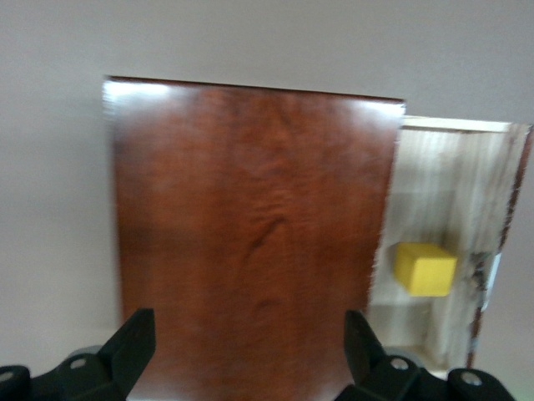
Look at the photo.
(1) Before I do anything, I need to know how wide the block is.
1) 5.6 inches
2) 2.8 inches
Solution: 2
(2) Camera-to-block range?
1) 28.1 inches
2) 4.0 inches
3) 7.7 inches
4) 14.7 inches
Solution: 4
